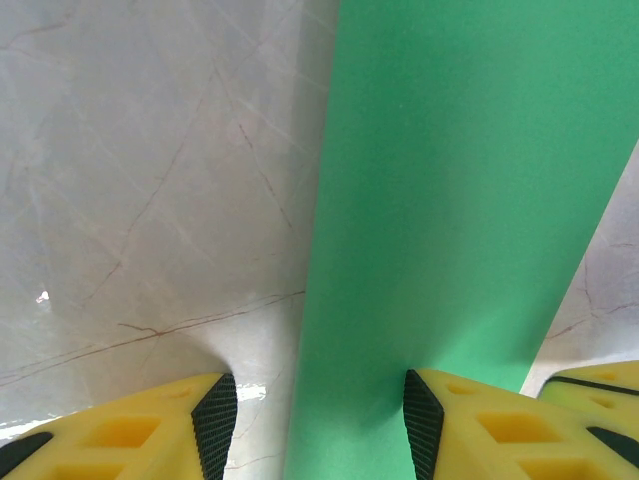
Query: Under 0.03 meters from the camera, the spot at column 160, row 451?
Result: no
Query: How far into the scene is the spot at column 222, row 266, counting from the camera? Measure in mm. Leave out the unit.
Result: 77
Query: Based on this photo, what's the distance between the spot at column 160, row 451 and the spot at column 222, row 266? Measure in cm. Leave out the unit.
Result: 3.3
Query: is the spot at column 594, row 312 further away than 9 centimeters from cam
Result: yes
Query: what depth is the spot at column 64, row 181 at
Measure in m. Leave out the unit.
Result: 0.061
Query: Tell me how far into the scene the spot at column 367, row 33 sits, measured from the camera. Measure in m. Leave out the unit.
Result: 0.065
